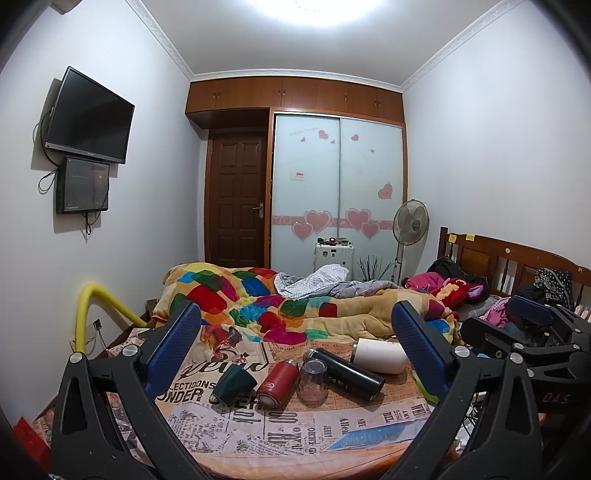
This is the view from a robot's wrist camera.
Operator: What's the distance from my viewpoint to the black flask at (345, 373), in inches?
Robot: Roughly 16.5 in.
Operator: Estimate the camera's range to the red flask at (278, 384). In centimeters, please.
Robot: Maybe 38.5 cm.
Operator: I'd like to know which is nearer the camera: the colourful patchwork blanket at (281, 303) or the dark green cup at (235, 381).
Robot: The dark green cup, by the look of it.
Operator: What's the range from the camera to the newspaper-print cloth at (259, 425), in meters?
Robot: The depth is 0.322 m.
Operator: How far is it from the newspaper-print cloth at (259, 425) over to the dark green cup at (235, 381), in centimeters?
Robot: Approximately 10.5 cm.
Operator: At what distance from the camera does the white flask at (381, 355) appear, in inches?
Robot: That's 17.7 in.
